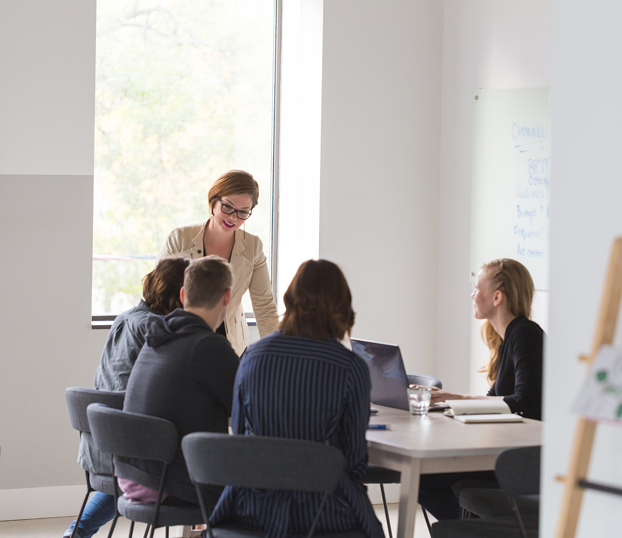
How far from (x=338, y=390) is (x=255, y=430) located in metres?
0.31

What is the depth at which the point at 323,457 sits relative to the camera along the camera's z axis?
380 cm

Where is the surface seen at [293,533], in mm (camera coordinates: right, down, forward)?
(-49, 737, 4086)

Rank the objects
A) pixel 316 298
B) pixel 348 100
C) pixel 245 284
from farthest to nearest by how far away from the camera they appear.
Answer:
pixel 348 100
pixel 245 284
pixel 316 298

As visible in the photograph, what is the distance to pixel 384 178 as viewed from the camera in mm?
8781

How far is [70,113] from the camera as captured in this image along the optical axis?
7.83 m

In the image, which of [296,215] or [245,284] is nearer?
[245,284]

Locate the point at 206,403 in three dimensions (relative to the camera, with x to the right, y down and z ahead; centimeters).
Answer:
(-33, 43, 468)

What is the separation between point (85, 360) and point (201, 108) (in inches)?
74.2

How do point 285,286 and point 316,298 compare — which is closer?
point 316,298

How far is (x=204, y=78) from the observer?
8.94 meters

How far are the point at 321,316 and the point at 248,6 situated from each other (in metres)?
5.13

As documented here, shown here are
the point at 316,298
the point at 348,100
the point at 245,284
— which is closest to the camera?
the point at 316,298

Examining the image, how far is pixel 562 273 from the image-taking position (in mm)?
3502

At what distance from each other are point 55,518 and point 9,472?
0.37 m

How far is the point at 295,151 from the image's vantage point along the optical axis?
9.01m

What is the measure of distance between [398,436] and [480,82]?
407 centimetres

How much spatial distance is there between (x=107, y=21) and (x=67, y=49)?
76 centimetres

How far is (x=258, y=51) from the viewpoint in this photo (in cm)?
916

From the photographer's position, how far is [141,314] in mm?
5336

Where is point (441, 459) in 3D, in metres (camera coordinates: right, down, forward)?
(0.37, 0.55, 4.21)

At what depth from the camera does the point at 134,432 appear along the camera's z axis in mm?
4480
